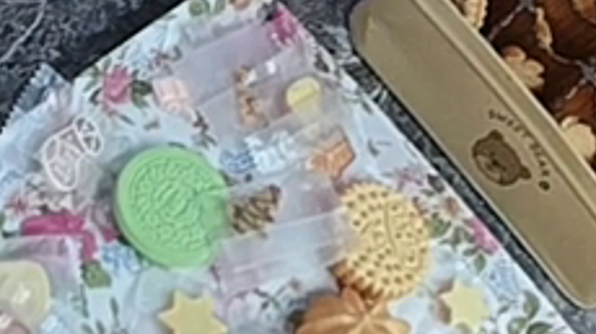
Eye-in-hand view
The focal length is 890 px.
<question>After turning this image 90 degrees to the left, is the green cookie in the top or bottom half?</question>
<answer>Bottom</answer>
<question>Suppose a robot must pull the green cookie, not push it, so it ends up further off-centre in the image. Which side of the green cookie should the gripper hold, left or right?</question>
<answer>Left</answer>
